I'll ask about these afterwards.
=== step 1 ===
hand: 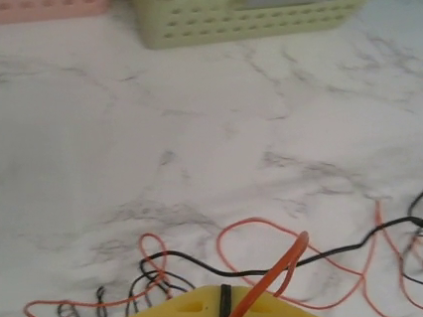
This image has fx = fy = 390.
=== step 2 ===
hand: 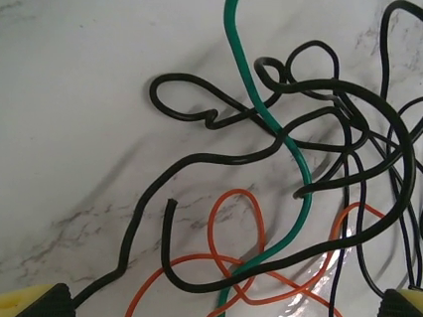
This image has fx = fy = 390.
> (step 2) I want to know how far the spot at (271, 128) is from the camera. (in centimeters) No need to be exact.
Roughly 15 cm
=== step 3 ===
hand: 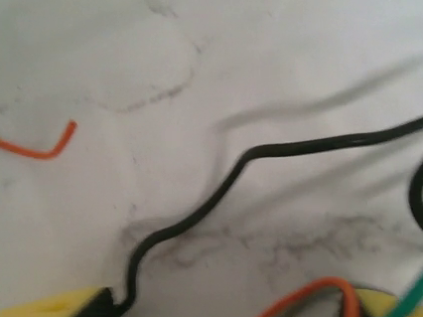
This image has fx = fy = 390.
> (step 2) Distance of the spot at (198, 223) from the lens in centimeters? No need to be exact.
Roughly 14 cm
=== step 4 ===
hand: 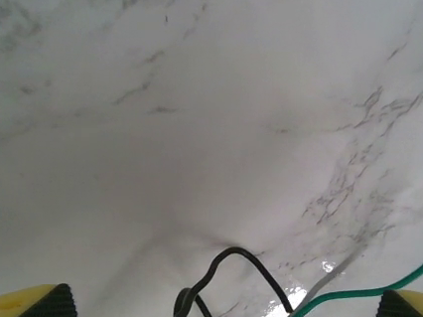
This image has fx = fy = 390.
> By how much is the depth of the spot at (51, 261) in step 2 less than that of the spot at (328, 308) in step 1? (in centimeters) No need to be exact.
16 cm
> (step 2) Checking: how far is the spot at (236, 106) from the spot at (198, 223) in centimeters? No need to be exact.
Roughly 5 cm
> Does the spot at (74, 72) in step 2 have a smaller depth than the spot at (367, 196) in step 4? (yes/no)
Yes
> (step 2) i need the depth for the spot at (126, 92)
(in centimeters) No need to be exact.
Roughly 14 cm
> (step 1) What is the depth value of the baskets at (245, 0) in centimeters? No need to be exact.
Roughly 27 cm
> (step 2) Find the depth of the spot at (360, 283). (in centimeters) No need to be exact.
Roughly 15 cm
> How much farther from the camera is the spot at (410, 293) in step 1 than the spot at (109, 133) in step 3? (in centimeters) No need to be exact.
22 cm
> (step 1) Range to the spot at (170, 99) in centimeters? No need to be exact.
Roughly 32 cm
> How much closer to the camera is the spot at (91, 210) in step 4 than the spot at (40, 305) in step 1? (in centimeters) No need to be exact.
10 cm
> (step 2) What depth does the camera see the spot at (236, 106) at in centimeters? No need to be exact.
Roughly 15 cm
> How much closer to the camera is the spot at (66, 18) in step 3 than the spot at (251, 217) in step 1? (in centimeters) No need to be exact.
20 cm
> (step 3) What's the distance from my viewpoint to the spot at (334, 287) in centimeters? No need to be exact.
Roughly 10 cm
